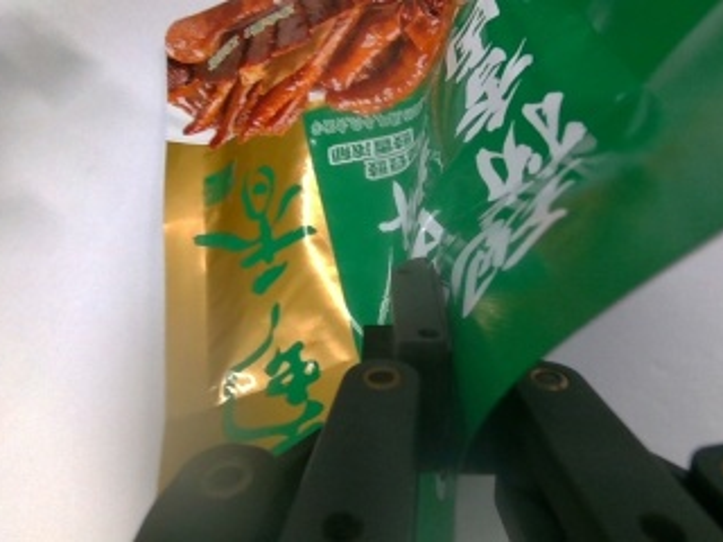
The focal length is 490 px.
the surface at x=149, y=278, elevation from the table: 0.0in
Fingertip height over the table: 1.0in
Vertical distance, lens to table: 5.1in
